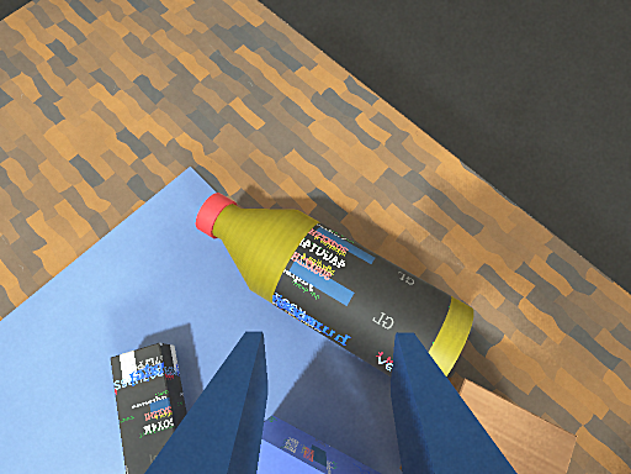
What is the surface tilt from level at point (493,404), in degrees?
0
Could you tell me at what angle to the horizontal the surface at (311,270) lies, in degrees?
11
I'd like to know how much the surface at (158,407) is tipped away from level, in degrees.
0
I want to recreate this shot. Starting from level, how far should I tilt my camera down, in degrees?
71
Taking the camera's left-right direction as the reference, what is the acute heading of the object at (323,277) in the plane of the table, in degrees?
31
